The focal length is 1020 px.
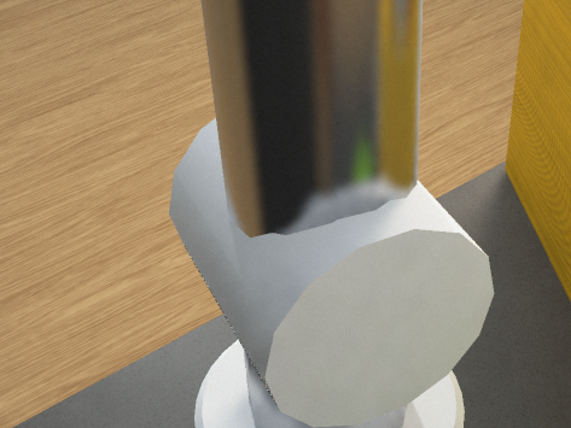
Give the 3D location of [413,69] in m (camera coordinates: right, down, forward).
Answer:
(0.044, -0.050, 0.349)

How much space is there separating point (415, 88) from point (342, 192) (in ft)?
0.148

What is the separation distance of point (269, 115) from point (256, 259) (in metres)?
0.063

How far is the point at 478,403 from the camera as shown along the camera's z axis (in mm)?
520

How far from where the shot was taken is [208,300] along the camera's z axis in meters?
1.740

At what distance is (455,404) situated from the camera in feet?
1.563

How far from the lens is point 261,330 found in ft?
1.207

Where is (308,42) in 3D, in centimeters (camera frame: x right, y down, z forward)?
(0.7, -5.3, 31.7)

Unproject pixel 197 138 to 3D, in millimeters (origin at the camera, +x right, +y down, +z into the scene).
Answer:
(-37, -32, 427)

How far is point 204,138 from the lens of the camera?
16.66 inches

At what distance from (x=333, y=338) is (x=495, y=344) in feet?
0.672

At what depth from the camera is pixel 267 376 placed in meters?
0.370

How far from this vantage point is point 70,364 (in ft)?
5.391

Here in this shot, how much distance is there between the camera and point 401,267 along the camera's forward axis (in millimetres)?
366

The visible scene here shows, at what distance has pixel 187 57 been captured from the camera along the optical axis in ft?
7.775
